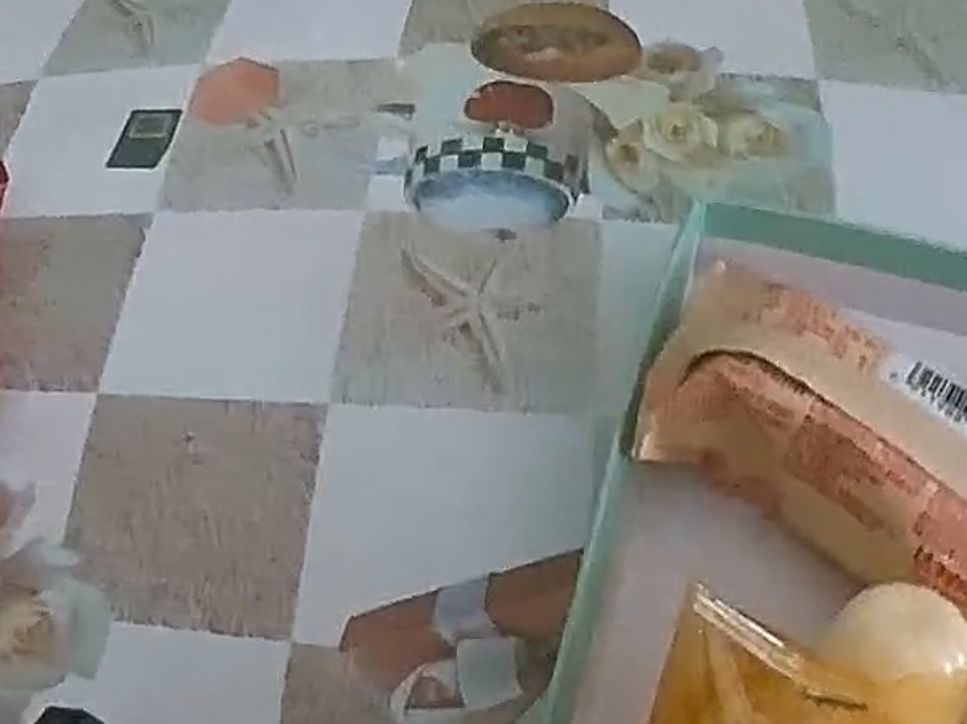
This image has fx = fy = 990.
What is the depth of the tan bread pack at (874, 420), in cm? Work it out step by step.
Real span ≈ 4.6 cm
Edge pixels: (802, 539), (913, 356)
Span in pixels = √((913 − 802)² + (539 − 356)²) = 214 px
Depth = focal length × real span ÷ span in pixels = 990 × 4.6 ÷ 214 = 21.3 cm
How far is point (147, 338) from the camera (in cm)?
25.5
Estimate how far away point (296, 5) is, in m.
0.311
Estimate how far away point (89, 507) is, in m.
0.234
